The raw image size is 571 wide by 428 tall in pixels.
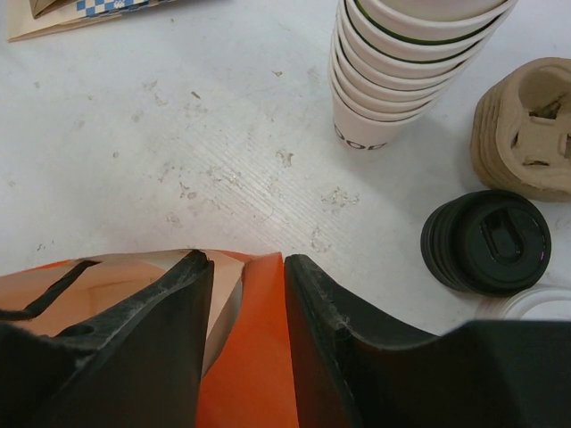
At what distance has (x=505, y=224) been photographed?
1.064 ft

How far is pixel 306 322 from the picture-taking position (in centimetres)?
9.8

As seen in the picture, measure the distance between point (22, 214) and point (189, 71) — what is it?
246mm

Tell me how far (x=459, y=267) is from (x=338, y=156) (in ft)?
0.508

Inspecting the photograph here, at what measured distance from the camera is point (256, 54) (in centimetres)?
42.4

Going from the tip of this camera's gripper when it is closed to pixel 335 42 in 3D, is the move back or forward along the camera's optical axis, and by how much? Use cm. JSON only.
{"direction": "forward", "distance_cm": 11.5}

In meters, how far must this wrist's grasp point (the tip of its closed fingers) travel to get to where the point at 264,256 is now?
0.238

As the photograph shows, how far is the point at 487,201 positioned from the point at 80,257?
39.3cm

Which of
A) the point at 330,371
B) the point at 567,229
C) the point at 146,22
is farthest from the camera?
the point at 146,22

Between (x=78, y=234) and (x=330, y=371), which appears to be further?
(x=78, y=234)

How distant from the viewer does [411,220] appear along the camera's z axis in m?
0.392

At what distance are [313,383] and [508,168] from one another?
286mm

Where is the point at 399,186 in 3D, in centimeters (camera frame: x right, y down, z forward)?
(11.3, -2.7, 39.7)

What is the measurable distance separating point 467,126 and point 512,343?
1.363 ft

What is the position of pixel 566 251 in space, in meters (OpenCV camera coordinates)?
(0.264, 0.035, 0.383)

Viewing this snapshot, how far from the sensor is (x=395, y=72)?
224mm

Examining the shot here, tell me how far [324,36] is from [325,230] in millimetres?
212

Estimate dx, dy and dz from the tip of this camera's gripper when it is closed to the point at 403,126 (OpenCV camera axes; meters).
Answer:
(0.109, -0.088, 0.168)

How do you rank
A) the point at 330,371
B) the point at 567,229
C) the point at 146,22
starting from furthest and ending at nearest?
the point at 146,22, the point at 567,229, the point at 330,371

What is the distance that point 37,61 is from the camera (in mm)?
434

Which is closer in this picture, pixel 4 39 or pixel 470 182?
pixel 470 182

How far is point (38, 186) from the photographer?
0.412 metres

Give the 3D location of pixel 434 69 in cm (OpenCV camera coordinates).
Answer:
(8.2, -8.0, 22.0)

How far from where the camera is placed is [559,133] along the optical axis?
0.353m

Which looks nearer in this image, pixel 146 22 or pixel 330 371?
pixel 330 371

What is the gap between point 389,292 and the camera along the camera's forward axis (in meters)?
0.383

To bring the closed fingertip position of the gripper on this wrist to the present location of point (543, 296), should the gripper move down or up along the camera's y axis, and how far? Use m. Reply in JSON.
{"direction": "down", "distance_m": 0.047}
